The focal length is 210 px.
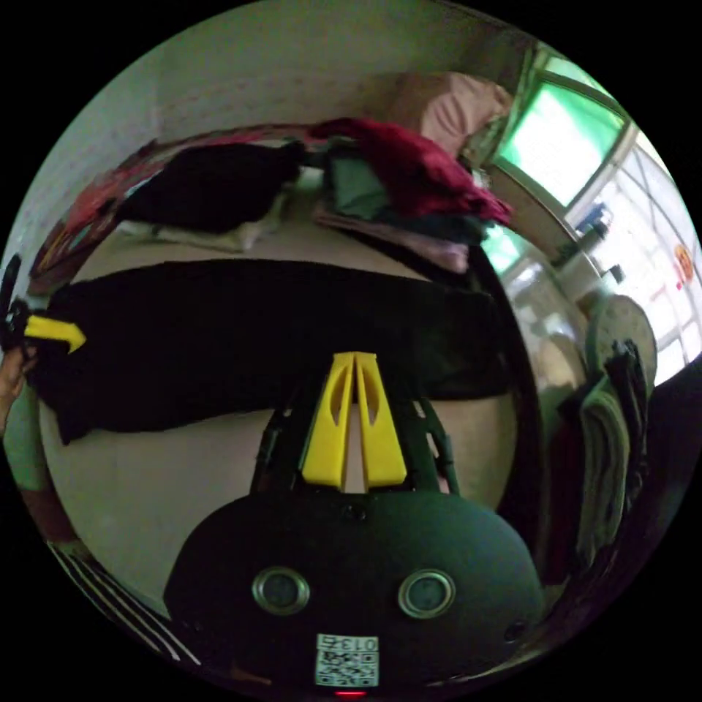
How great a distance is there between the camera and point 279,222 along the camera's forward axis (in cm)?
41.8

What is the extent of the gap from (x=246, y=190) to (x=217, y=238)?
0.410 feet

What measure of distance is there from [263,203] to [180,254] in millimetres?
219

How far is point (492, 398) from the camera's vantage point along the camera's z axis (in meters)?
0.365

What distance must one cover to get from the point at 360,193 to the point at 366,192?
12mm

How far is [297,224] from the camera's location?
0.428m

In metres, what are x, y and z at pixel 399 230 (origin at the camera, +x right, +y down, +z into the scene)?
(0.106, -0.299, 0.420)

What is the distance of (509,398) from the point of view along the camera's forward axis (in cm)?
37.4

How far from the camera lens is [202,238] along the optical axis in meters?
0.340

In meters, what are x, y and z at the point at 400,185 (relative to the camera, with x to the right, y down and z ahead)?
(0.078, -0.292, 0.269)

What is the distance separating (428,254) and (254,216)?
1.313 ft

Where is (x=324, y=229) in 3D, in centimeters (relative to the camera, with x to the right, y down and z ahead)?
(-7.1, -30.9, 43.5)

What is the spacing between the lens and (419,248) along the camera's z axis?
1.401 ft

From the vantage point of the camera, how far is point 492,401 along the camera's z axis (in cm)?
36.3

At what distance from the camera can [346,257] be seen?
16.31 inches

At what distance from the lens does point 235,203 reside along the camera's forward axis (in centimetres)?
32.3
